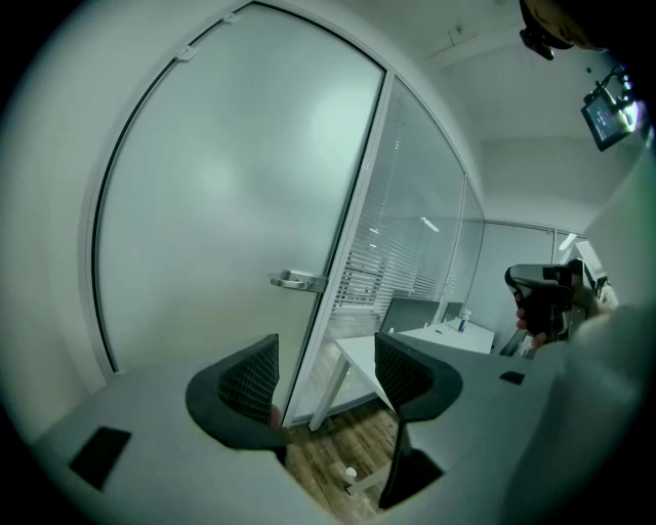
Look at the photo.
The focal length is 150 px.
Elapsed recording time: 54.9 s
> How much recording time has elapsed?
54.9 s
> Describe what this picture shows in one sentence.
A fisheye view of an office with a frosted glass door, a glass partition with blinds behind it, white desks, a wood-look floor and a hand holding a dark device on the right.
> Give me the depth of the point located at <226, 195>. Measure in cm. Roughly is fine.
It's about 40 cm away.
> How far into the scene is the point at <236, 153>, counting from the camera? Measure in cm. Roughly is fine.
I'd estimate 38 cm.
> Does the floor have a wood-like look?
Yes, the floor has a wood-like look.
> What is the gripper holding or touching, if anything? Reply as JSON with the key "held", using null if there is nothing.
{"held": null}
